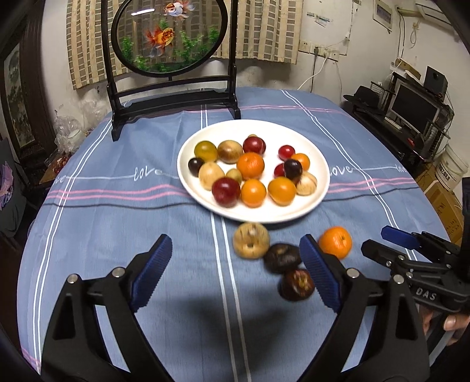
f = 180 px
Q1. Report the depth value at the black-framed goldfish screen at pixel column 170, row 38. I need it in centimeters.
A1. ~32 centimeters

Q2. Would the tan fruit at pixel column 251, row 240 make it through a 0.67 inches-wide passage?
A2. no

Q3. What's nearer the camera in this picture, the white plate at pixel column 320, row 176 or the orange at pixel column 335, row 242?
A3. the orange

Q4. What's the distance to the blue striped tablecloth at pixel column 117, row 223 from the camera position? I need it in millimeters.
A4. ~225 millimeters

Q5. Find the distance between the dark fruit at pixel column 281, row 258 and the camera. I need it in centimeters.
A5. ~18 centimeters

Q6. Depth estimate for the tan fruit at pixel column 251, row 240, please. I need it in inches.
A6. ~8 inches

